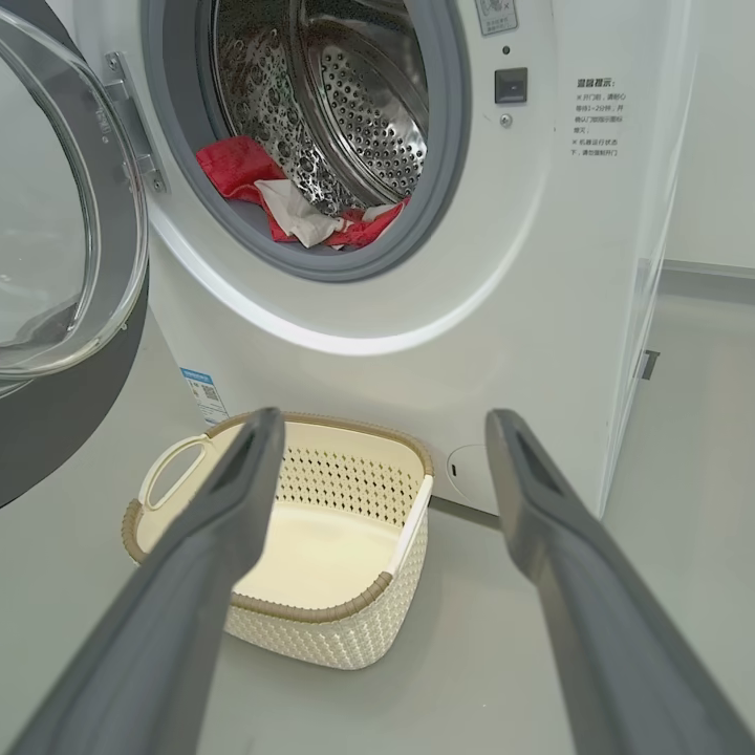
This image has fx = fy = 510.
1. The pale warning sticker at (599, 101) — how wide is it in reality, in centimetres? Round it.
About 3 centimetres
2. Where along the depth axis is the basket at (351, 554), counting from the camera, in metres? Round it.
About 0.57 metres
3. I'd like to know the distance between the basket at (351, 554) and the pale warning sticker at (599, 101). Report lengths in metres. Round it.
About 0.46 metres
